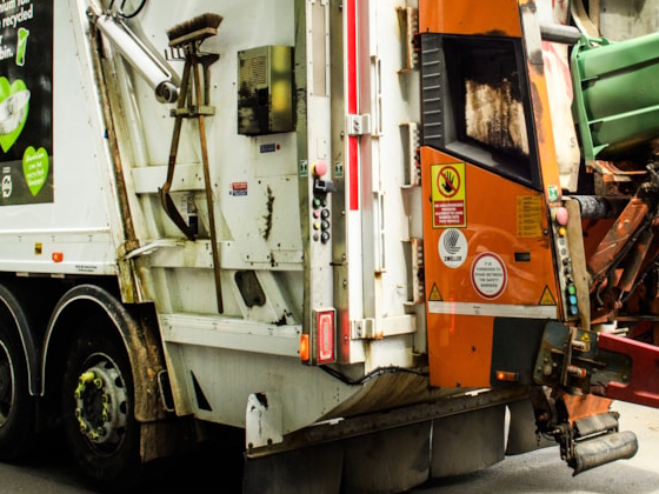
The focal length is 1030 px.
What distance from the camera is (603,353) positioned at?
3.84 meters

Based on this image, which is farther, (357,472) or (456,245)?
(357,472)

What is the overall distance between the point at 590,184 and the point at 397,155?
36.5 inches

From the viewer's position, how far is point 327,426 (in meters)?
4.79

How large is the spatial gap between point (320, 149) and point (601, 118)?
1271mm

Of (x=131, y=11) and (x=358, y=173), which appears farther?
(x=131, y=11)

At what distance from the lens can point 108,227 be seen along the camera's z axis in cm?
559

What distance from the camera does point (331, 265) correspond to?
434 cm

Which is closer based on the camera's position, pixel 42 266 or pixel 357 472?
pixel 357 472

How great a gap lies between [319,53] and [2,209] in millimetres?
3090

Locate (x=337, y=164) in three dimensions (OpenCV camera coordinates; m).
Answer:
(0.03, -0.35, 4.33)

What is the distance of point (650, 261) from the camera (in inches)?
182

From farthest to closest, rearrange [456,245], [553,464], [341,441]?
1. [553,464]
2. [341,441]
3. [456,245]

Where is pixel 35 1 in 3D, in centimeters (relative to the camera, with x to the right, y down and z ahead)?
(-168, -143, 623)

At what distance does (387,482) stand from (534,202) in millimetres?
1877

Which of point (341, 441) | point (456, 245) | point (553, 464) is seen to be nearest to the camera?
point (456, 245)

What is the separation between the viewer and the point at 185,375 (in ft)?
17.4

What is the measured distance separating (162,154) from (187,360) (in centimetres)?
103

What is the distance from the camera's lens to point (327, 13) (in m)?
4.36

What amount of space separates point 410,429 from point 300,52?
198cm

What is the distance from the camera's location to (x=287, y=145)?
4.52 meters

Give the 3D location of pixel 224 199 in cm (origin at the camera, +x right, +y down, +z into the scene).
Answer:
(-48, -23, 494)

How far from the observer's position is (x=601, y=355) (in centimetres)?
384
